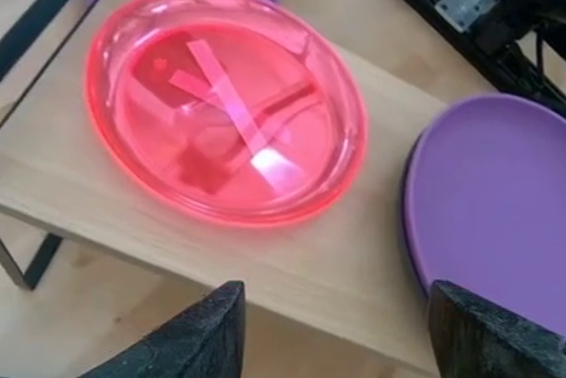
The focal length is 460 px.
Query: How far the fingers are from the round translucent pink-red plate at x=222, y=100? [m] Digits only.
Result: 0.191
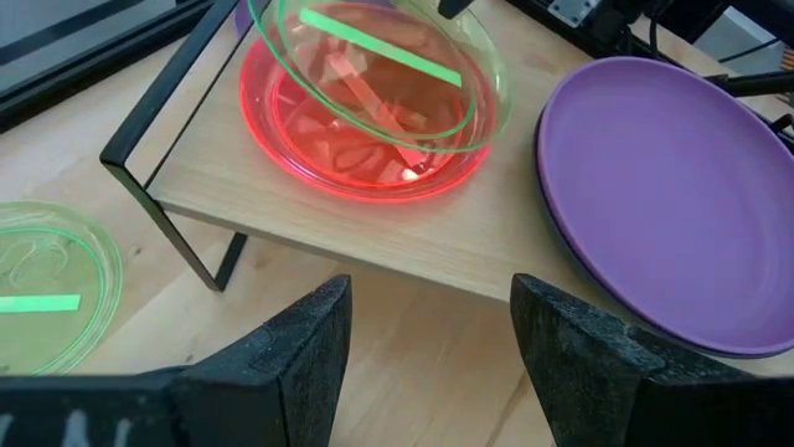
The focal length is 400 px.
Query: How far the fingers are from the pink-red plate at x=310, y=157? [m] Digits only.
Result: 0.149
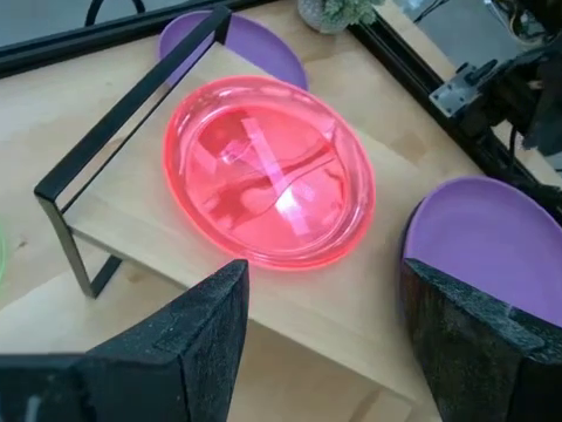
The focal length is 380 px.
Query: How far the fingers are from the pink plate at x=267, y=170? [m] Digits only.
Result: 0.182
